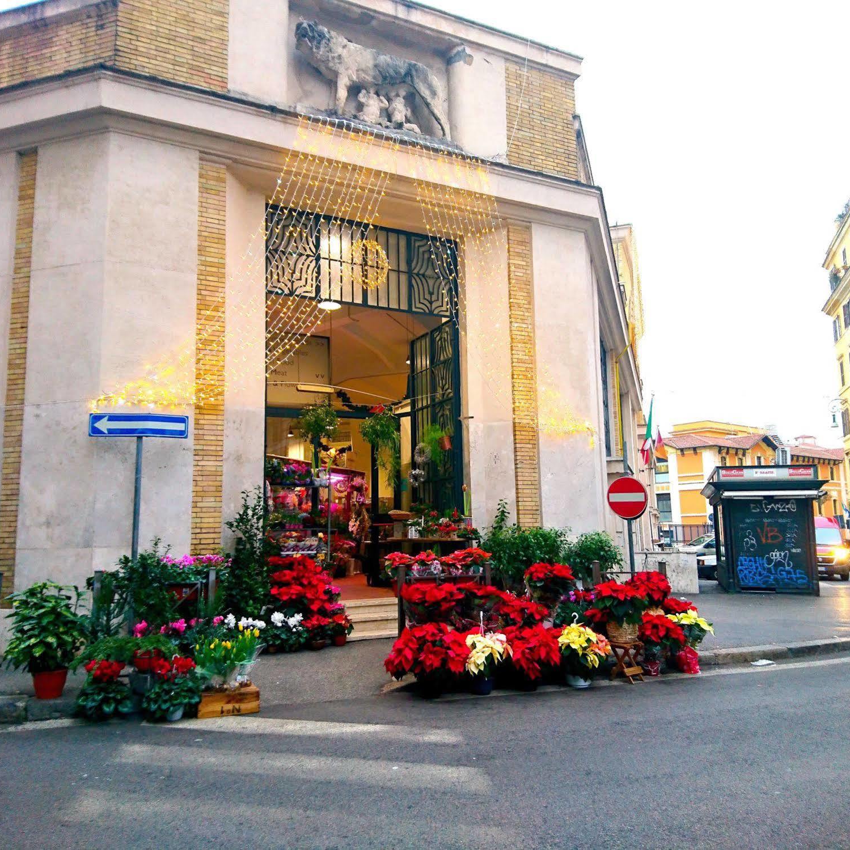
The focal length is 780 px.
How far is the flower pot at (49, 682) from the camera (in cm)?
702.3
